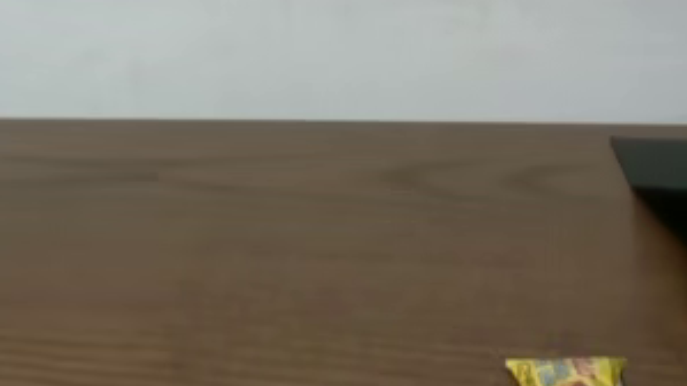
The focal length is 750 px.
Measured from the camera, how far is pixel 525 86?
64.7cm

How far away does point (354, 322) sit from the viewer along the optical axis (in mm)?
391

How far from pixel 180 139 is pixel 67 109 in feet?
0.527

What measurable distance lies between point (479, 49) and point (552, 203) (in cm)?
18.8

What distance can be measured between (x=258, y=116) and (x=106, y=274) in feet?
0.919

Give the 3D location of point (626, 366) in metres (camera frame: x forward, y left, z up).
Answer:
(0.357, -0.134, -0.083)

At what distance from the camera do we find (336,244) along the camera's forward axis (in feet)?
1.508

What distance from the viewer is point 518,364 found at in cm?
34.8

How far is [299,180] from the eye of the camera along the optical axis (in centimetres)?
53.7

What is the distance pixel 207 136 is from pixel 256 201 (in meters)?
0.122

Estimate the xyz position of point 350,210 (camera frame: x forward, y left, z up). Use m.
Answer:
(0.498, -0.004, -0.012)

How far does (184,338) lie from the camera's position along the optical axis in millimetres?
382

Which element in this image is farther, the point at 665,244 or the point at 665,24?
the point at 665,24

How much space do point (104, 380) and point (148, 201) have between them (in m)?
0.185

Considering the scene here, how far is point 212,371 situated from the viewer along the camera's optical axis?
360 mm

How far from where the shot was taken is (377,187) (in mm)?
526

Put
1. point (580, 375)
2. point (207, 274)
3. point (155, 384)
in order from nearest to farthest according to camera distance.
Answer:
1. point (580, 375)
2. point (155, 384)
3. point (207, 274)

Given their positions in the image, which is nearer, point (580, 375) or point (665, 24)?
point (580, 375)

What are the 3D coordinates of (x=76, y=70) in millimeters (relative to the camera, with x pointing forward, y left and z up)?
(680, 245, 112)

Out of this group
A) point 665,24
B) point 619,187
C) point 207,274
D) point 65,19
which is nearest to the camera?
point 207,274

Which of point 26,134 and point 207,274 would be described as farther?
point 26,134

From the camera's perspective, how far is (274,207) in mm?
503

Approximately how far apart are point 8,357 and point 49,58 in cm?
38.4
